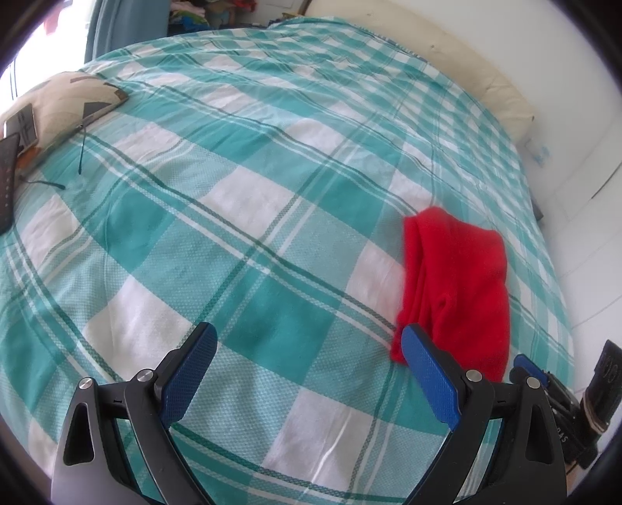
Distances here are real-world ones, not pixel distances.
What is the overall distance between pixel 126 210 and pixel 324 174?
0.770 ft

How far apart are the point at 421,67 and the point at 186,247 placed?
1.391m

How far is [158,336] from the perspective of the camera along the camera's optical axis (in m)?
0.151

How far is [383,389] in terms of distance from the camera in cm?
18.8

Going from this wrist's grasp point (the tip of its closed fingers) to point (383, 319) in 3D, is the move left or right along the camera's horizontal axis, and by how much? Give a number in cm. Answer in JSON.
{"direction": "right", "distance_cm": 7.7}

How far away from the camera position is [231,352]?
164 mm

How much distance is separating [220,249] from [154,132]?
0.215 m

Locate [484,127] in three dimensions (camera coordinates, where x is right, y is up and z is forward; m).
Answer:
(0.986, 0.730, 0.917)

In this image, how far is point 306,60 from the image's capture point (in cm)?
62.0

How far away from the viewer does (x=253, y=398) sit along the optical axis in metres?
0.152

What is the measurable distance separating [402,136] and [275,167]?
36.7 cm

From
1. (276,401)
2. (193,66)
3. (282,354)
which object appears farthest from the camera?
(193,66)

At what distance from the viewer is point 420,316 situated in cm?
23.4

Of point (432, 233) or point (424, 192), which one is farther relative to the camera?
point (424, 192)

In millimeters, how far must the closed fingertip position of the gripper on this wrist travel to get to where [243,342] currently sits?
71

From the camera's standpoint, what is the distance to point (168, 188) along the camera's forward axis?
0.707 feet

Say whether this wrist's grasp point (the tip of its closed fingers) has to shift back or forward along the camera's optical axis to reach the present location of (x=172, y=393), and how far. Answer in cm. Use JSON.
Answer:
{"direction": "back", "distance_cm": 6.7}

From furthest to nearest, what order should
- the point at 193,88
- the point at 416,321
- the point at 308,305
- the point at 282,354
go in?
the point at 193,88 → the point at 416,321 → the point at 308,305 → the point at 282,354

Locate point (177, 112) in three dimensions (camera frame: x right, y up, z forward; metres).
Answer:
(-0.199, 0.222, 0.278)

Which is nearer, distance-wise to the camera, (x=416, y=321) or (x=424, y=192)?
(x=416, y=321)

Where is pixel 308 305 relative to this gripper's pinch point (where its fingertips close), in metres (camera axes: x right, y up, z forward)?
(0.001, -0.007, 0.075)

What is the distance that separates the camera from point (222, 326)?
17.2 cm

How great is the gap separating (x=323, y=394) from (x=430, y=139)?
718mm

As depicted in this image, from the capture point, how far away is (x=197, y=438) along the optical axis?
122 millimetres

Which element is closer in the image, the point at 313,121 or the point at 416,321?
the point at 416,321

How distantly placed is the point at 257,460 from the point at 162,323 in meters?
0.128

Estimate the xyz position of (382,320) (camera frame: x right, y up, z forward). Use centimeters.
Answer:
(7.5, -6.3, 22.7)
